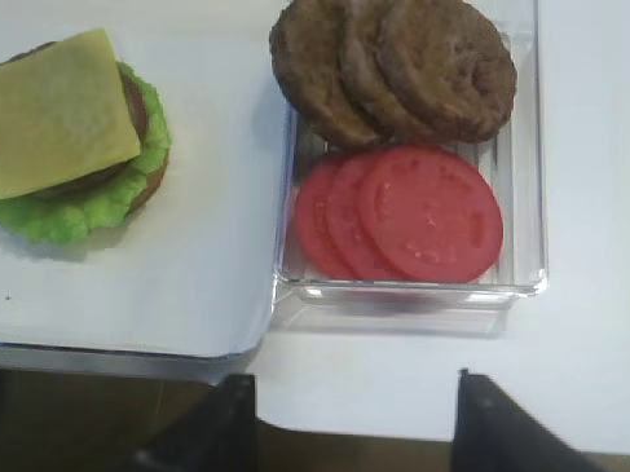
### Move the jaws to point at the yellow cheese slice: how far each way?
0.163 meters to the left, 0.032 meters up

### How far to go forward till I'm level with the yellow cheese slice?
roughly 0.250 meters

